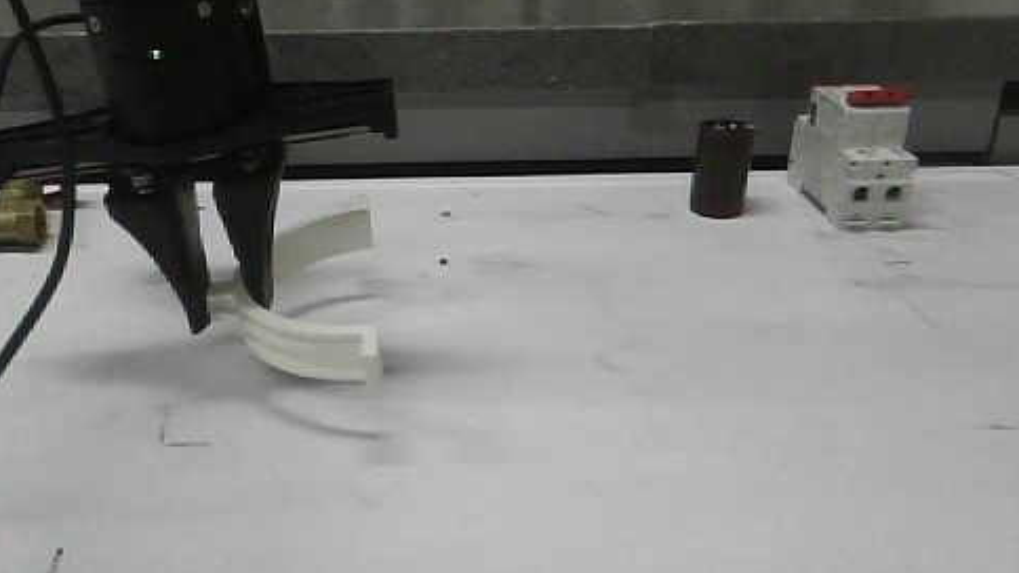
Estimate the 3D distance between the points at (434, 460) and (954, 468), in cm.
19.2
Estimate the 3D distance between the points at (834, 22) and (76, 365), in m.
0.479
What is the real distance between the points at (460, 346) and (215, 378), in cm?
11.0
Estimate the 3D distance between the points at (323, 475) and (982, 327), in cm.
31.5
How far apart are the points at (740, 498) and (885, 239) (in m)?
0.263
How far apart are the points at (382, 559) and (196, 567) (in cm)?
6.1
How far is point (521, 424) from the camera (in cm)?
41.2
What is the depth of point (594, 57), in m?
0.619
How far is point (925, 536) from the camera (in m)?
0.350
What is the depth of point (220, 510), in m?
0.365
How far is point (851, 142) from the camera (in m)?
0.569
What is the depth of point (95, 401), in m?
0.431
